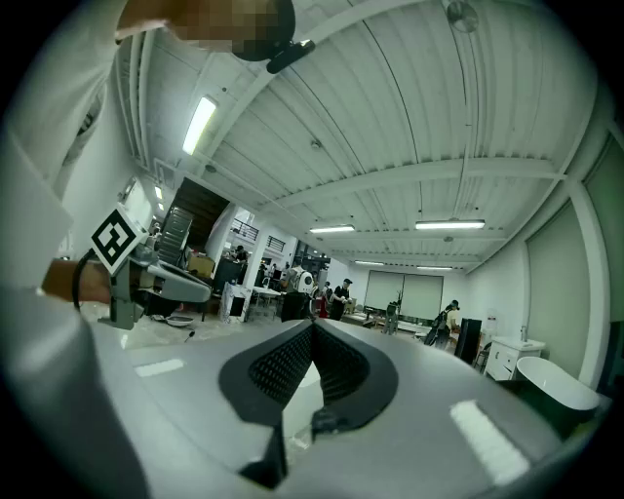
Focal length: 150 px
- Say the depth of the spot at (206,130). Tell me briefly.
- Looks like 4.7 feet.
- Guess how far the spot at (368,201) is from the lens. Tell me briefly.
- 8.2 feet.
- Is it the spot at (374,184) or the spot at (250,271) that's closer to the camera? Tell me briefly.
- the spot at (374,184)
